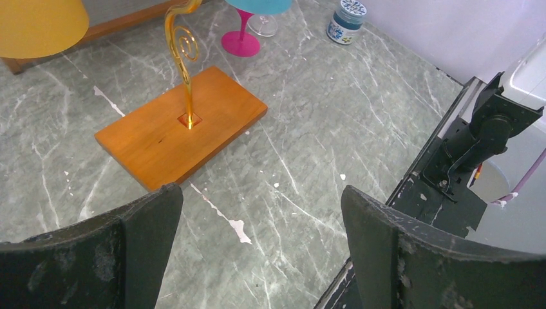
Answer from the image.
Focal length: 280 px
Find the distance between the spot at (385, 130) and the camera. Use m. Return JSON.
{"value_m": 0.494}
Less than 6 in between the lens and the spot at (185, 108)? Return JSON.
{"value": false}
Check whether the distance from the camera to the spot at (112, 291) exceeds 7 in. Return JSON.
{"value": false}
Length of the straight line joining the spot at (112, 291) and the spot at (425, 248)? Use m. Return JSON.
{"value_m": 0.092}
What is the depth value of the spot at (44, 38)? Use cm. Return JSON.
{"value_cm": 20.1}
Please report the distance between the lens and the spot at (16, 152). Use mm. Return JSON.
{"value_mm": 334}
